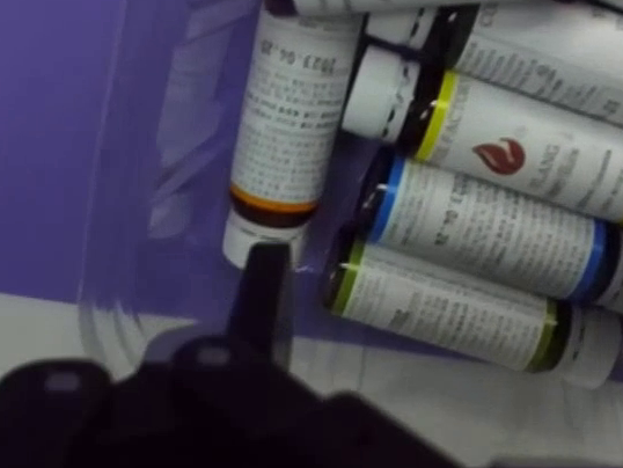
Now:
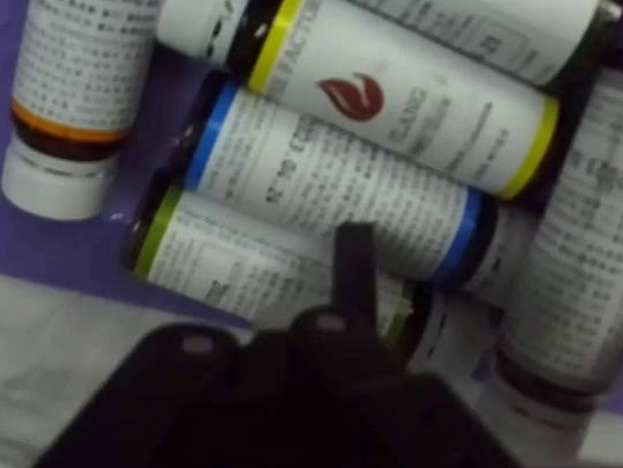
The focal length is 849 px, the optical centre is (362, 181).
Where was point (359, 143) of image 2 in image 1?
[504, 191]
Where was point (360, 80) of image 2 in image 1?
[506, 143]
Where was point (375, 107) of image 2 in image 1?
[519, 162]
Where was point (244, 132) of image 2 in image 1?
[415, 192]
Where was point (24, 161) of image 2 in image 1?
[244, 232]
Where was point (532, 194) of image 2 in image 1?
out of view
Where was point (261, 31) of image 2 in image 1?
[425, 114]
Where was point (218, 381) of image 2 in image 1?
on the gripper
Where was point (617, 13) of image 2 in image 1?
out of view
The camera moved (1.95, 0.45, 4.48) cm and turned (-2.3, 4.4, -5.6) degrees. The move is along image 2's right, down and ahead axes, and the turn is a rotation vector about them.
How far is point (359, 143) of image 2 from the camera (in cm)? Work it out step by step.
Match in image 1: (504, 191)
Lens distortion: small
Corrected for the turn = (504, 191) rotated by (2.3, -4.4, 5.6) degrees = (438, 168)
Disparity in x = 438 - 359 = 79 px
Pixels from centre = 438 - 362 = 76 px
Depth = (focal length * move right - pixels from centre * move ahead) / disparity = (849 * 1.95 - 76 * 4.48) / 79 = (1655.55 - 340.48) / 79 = 1315.07 / 79 = 16.6 cm
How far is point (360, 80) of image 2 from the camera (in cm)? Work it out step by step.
Match in image 1: (506, 143)
Lens distortion: small
Corrected for the turn = (506, 143) rotated by (2.3, -4.4, 5.6) degrees = (445, 120)
Disparity in x = 445 - 360 = 85 px
Pixels from centre = 445 - 362 = 83 px
Depth = (focal length * move right - pixels from centre * move ahead) / disparity = (849 * 1.95 - 83 * 4.48) / 85 = (1655.55 - 371.84) / 85 = 1283.71 / 85 = 15.1 cm
